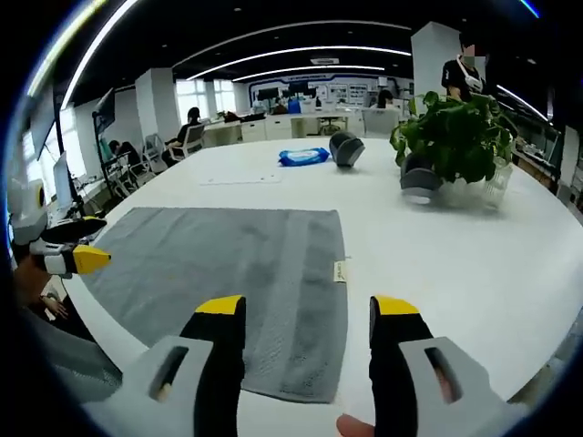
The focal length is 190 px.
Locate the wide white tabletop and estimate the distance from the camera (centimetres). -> x=437, y=246, 28 cm
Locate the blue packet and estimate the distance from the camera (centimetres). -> x=303, y=157, 66 cm
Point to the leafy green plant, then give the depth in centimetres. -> x=455, y=137, 31 cm
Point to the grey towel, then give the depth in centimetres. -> x=228, y=264, 29 cm
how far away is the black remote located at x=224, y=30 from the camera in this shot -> no black remote in this image
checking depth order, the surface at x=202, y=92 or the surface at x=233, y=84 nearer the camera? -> the surface at x=202, y=92
